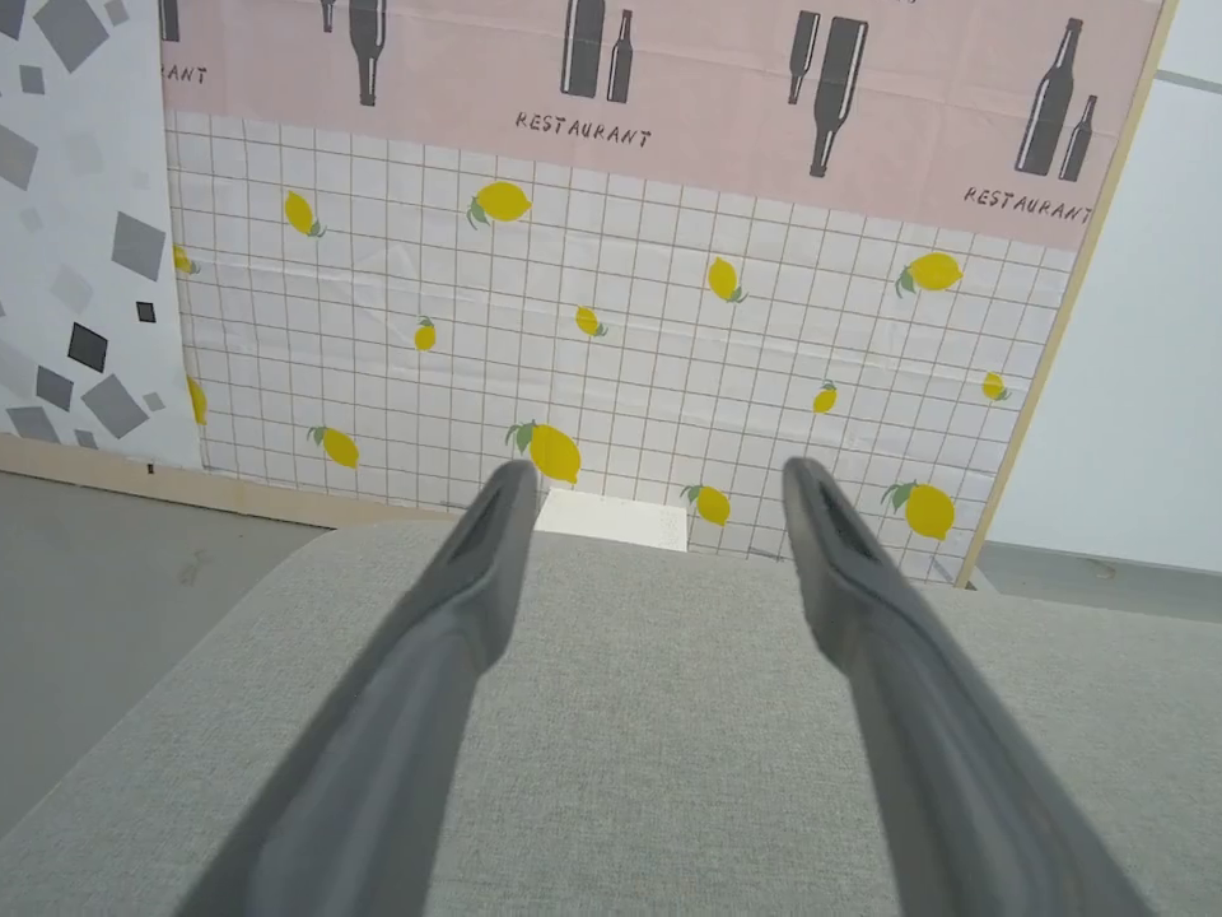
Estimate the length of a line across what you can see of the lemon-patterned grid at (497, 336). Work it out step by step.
Physical size: about 126.2 cm
Edge pixels: (181, 288), (1016, 417)
Size in pixels = sqrt((1016 - 181)^2 + (417 - 288)^2) = 845 px
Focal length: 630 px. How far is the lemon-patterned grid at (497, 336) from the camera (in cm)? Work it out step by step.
Distance from the camera = focal length * physical size / size in pixels = 630 * 126.2 / 845 = 94.1 cm
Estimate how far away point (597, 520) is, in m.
0.939
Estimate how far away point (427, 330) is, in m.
0.930
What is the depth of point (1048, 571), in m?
1.217
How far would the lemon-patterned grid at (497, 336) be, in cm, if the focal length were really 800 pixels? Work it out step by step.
Distance from the camera = focal length * physical size / size in pixels = 800 * 126.2 / 845 = 119.5 cm
